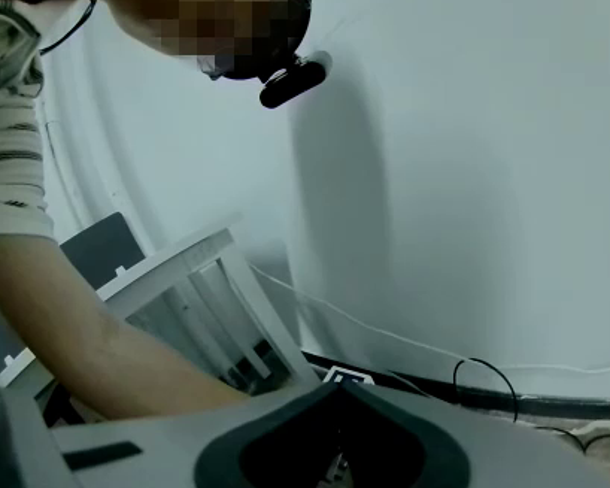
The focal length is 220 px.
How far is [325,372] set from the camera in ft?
2.829

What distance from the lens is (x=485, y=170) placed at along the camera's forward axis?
0.273m

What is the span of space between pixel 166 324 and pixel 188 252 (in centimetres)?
64.5

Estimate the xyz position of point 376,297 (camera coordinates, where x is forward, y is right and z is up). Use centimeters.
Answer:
(53.3, 17.7, -13.3)

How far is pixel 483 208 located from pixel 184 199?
3.402 feet

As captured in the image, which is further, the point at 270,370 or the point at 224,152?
the point at 270,370

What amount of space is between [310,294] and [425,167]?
49.1 cm

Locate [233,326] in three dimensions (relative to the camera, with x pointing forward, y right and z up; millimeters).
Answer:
(1034, -351, -383)

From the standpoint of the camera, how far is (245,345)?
1043mm

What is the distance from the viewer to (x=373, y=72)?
31.5cm

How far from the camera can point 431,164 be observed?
12.80 inches

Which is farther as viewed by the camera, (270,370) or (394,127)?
(270,370)

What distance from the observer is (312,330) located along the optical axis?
0.793 meters

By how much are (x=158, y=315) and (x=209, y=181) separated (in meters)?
0.592

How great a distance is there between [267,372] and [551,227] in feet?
4.024

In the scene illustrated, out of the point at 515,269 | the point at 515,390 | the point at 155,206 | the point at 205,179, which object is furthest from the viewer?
the point at 155,206

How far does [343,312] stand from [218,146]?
608 mm

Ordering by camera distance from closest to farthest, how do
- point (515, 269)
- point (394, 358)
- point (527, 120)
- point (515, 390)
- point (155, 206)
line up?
point (527, 120) → point (515, 269) → point (515, 390) → point (394, 358) → point (155, 206)

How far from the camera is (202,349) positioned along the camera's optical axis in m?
0.963

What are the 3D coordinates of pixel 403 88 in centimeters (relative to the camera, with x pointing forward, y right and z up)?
(29.9, 14.1, 24.4)

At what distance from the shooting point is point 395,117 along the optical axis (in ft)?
1.076

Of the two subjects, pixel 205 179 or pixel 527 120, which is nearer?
pixel 527 120

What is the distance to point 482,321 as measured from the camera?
366mm
